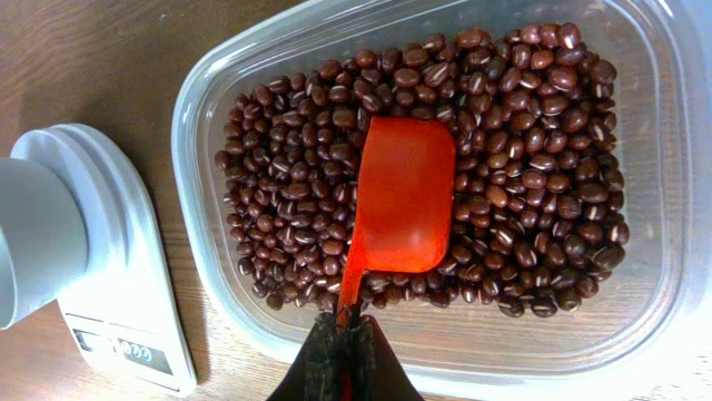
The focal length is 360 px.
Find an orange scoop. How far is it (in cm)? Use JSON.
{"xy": [406, 176], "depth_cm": 10.9}
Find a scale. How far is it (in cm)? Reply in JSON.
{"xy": [117, 305], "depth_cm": 28.2}
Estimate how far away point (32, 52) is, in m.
0.313
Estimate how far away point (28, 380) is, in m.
0.479
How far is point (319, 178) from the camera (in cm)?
13.5
